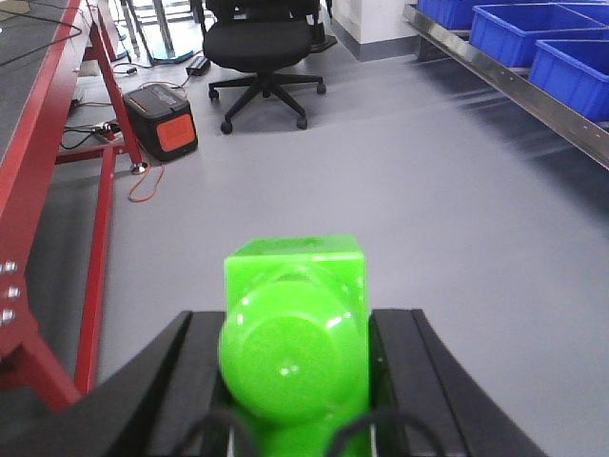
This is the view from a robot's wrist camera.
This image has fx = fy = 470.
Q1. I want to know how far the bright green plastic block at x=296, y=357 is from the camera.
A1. It's roughly 0.09 m from the lens.

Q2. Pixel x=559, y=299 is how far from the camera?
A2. That's 1.48 m.

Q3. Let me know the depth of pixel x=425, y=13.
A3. About 2.42 m from the camera.

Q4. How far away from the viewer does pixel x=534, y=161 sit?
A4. It's 2.02 m away.

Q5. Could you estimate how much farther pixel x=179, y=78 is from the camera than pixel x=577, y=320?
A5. My estimate is 1.45 m.

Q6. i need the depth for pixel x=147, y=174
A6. The camera is 2.11 m from pixel x=147, y=174.

